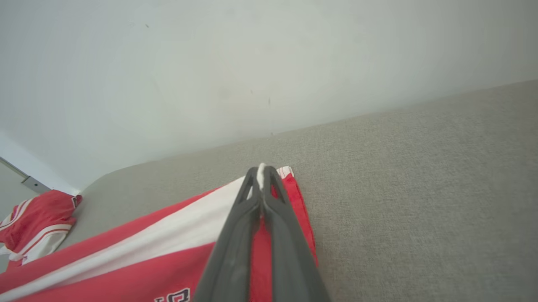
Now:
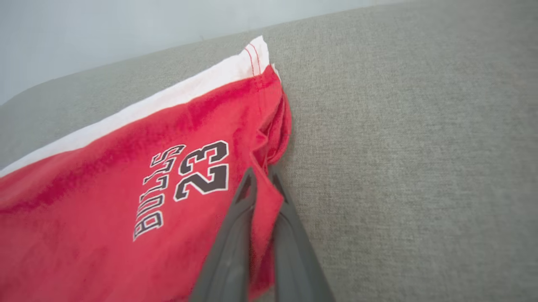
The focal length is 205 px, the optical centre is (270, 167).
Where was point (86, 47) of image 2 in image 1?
[153, 136]
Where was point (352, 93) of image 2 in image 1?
[335, 180]
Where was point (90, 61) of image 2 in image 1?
[154, 145]
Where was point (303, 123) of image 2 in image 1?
[306, 199]
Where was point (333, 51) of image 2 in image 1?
[325, 152]
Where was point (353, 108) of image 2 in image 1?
[335, 189]
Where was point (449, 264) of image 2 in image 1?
[385, 278]
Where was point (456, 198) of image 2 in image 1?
[390, 241]
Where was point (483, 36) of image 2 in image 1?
[415, 143]
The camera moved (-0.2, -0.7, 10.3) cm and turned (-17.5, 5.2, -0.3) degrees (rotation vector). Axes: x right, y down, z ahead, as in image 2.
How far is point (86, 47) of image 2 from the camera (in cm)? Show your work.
In image 1: (153, 136)
Lens distortion: too large to triangulate
Depth by eye ≈ 44.7 cm
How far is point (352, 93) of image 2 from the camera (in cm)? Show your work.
In image 1: (335, 180)
Lens distortion: small
Corrected for the turn = (335, 180) rotated by (17.5, -5.2, 0.3) degrees = (316, 117)
Shift in x = 316 − 352 = -36 px
Pixels from centre = 316 − 270 = 46 px
Depth = (focal length × move right − pixels from centre × move ahead) ÷ shift = (205 × (-0.2) − 46 × 10.3) ÷ (-36) = (-41 − 473.8) ÷ (-36) = -514.8 ÷ (-36) = 14.3 cm
